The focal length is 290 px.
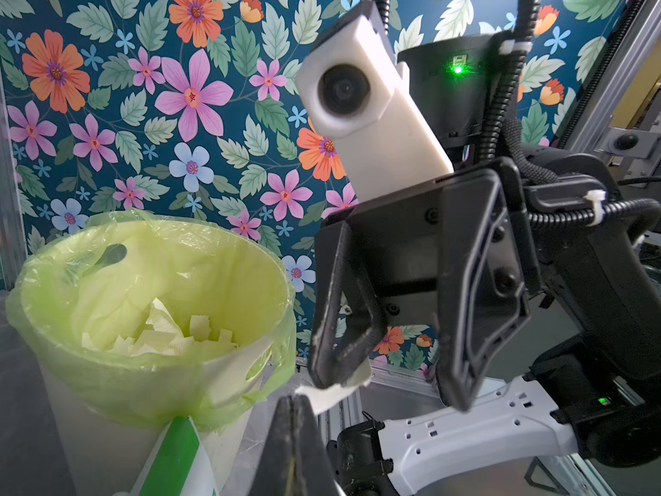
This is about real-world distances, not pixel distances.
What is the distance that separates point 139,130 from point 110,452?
48.0 cm

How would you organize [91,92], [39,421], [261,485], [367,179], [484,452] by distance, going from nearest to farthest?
1. [261,485]
2. [367,179]
3. [484,452]
4. [39,421]
5. [91,92]

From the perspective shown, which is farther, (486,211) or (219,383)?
(219,383)

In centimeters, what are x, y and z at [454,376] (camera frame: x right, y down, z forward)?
(3.8, 3.7, 9.5)

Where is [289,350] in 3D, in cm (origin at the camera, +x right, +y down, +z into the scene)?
(-4.5, 10.1, 30.1)

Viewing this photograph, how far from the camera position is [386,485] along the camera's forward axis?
1.080 ft

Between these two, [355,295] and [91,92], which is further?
[91,92]

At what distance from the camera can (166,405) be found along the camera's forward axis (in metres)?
0.212

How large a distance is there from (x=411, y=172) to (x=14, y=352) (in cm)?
70.6

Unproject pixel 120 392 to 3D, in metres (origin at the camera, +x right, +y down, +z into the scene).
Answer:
(-0.157, 0.101, 0.198)

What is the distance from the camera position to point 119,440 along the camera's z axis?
0.753 ft

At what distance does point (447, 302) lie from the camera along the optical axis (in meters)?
0.105

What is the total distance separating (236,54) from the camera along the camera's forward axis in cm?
46.0

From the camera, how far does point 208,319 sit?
458 mm

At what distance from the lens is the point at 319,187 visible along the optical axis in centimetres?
55.9

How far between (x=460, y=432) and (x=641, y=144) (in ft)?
1.691

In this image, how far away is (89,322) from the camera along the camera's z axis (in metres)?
0.340

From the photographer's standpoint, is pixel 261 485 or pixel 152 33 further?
pixel 152 33

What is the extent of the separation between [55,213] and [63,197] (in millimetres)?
45

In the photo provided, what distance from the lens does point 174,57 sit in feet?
1.489

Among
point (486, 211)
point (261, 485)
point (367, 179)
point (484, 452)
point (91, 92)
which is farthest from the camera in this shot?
point (91, 92)

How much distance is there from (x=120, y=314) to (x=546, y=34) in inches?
29.63

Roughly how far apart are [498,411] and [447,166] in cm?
31.1
